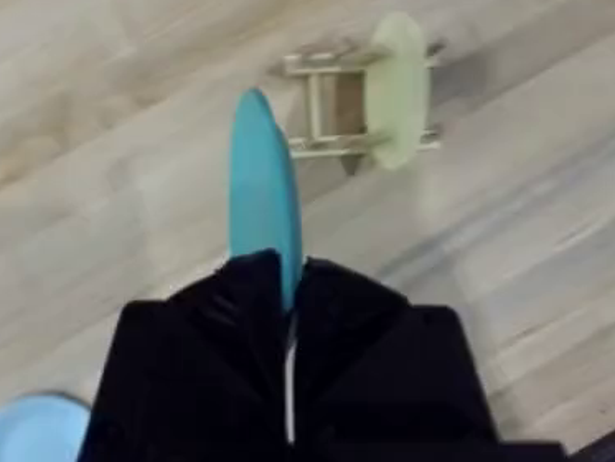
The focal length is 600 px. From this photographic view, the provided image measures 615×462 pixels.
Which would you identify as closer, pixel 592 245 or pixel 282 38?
pixel 282 38

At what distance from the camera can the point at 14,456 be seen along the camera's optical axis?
50.5cm

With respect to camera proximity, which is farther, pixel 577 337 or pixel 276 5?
pixel 577 337

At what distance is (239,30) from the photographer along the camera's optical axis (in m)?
0.50

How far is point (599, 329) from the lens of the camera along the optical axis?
1.786 feet

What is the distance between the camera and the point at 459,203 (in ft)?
1.73

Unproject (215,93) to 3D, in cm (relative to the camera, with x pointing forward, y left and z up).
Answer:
(50.1, 7.7, 11.5)

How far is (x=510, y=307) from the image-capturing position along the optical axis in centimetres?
53.6

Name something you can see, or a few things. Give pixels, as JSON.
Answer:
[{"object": "teal plate", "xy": [262, 185]}]

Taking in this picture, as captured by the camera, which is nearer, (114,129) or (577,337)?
(114,129)

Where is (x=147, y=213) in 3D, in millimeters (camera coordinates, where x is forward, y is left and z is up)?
(504, 135, 15)

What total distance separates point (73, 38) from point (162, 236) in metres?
0.18

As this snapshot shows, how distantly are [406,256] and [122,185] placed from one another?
0.25m

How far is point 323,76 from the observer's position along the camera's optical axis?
19.87 inches

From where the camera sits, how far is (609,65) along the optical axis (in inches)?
20.75

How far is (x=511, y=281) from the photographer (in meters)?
0.54

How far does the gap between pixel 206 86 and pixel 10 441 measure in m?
0.34

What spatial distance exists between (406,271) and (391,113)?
0.469 feet
